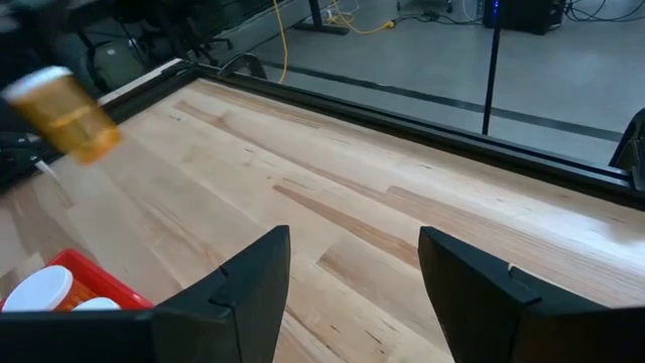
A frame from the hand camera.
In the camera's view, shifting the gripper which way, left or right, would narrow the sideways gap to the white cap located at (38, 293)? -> Left.
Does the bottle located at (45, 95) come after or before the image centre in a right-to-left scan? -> After.
